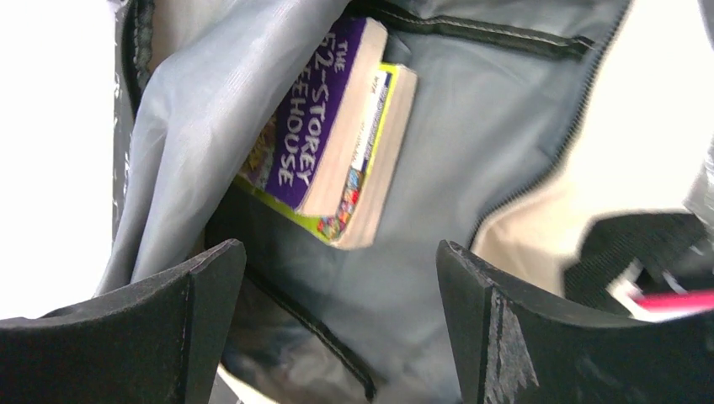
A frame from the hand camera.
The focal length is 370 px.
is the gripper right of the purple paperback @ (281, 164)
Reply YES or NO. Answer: YES
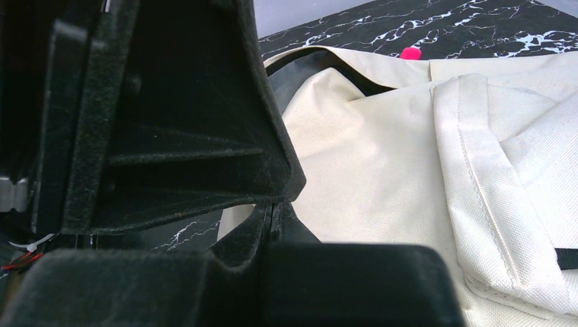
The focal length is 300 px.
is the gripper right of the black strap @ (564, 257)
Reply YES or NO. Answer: NO
